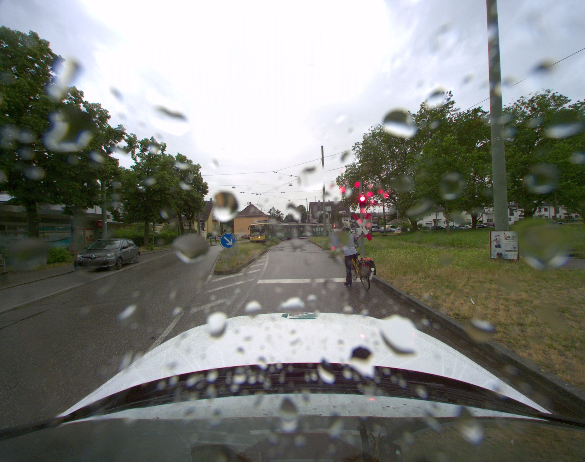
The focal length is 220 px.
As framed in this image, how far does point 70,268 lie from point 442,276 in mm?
16219

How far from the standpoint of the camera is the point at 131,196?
20443 millimetres

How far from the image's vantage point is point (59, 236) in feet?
64.9

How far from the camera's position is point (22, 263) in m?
12.1

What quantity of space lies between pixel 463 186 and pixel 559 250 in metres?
12.8

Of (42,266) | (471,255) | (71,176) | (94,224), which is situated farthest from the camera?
(94,224)

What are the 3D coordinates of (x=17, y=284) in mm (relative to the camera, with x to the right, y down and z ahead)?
(-9881, 1914, 7747)

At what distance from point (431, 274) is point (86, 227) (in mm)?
29668

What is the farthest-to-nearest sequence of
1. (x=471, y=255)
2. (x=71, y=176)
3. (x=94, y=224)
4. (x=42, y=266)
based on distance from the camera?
(x=94, y=224) > (x=71, y=176) > (x=42, y=266) > (x=471, y=255)

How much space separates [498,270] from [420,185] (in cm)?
1925

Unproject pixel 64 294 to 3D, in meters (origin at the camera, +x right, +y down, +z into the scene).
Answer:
(-6.96, 1.93, 6.56)

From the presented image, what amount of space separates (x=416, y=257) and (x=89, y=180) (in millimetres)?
19477

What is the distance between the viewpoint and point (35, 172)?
40.0 feet

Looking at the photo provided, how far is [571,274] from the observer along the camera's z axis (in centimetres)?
533

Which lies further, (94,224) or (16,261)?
(94,224)

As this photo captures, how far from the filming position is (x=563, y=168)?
2093 cm

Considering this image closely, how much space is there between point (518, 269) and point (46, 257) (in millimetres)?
20020

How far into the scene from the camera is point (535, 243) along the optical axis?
1106cm

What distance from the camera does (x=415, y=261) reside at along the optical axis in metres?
6.73

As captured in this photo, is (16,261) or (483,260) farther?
(16,261)

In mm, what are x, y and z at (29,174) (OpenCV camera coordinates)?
(-14538, -2972, 11923)

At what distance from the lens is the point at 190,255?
8386 millimetres

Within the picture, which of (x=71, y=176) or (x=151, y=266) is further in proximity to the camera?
(x=71, y=176)
